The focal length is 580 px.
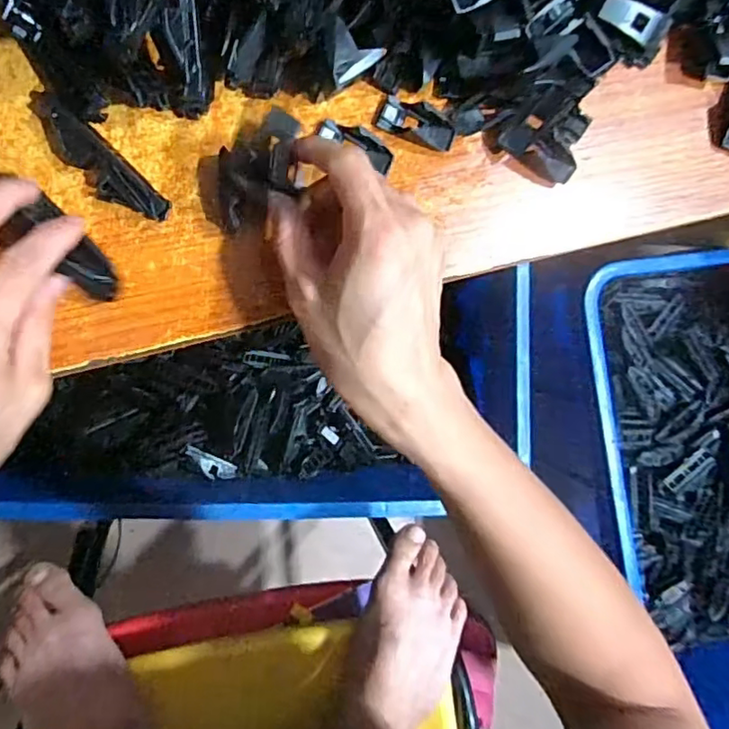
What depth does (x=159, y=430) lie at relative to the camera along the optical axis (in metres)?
0.625

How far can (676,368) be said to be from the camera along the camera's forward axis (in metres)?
0.757

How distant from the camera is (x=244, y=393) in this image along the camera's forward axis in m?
0.638

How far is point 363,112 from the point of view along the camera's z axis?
0.296 meters

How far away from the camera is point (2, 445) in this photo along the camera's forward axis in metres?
0.227

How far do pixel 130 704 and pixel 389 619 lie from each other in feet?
0.673

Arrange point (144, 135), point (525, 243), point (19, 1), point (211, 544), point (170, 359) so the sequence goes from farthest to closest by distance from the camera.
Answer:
point (211, 544)
point (170, 359)
point (525, 243)
point (144, 135)
point (19, 1)

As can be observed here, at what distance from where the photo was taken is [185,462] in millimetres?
636

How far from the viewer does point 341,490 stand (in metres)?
0.688

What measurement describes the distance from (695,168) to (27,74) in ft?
1.207

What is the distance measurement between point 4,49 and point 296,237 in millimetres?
176

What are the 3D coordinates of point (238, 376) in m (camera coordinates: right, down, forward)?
(-0.141, 0.012, 0.636)

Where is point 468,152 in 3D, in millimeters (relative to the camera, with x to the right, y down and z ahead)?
(56, -116, 312)

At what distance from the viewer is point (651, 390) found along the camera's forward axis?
2.441 feet

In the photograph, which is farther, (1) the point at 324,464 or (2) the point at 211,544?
(2) the point at 211,544

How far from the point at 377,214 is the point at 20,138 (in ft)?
0.601

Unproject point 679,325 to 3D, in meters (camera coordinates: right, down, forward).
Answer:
(0.371, -0.055, 0.760)

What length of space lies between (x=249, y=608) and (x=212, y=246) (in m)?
0.438

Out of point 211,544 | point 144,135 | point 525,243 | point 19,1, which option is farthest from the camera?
point 211,544

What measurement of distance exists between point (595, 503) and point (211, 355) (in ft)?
1.521

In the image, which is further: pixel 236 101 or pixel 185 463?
pixel 185 463

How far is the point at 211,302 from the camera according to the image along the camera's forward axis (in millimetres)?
282

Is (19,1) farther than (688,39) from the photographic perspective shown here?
No
